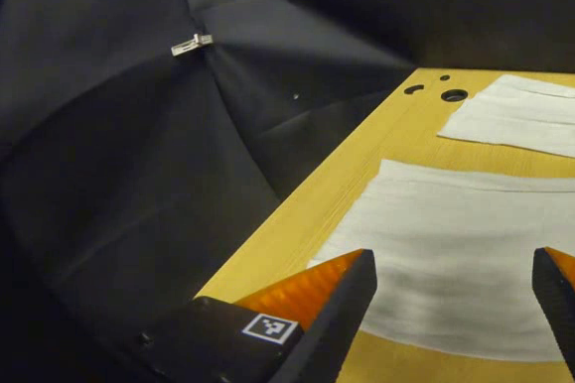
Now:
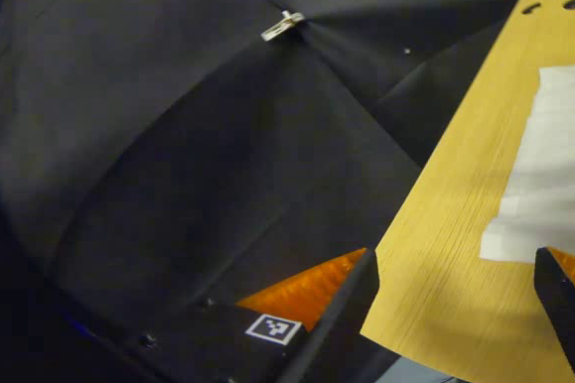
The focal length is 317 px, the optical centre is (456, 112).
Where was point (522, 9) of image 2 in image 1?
[407, 87]
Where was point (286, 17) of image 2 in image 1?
[196, 38]
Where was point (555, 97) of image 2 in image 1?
[384, 188]
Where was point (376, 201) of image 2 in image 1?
[236, 228]
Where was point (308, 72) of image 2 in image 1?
[200, 94]
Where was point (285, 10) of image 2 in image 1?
[198, 29]
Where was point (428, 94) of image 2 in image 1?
[301, 141]
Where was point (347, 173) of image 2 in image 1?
[214, 195]
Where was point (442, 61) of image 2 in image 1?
[322, 113]
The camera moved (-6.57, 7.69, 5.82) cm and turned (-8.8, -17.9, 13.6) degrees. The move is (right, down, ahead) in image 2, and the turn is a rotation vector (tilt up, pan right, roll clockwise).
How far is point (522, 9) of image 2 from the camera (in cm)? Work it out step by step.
In image 1: (407, 87)
Lens distortion: too large to triangulate
Depth ≈ 66.1 cm
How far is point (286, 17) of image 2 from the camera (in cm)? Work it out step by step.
In image 1: (196, 38)
Lens distortion: too large to triangulate
Depth ≈ 64.8 cm
